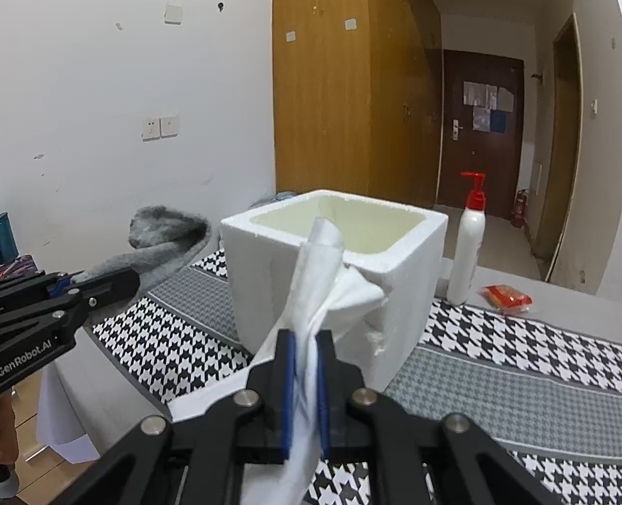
farther-by the white pump bottle at (467, 250) vs the houndstooth-patterned table at (527, 384):
124 millimetres.
the spot at (204, 425) camera range:
63 millimetres.
the foam box at (262, 279) depth estimate:
272 millimetres.
est. distance the red packet at (507, 297) to the spot at (439, 125):
3464 millimetres.
depth reading for the spot at (323, 279):
126 millimetres.
the white cloth at (328, 285) z distance from camera:
127 millimetres.
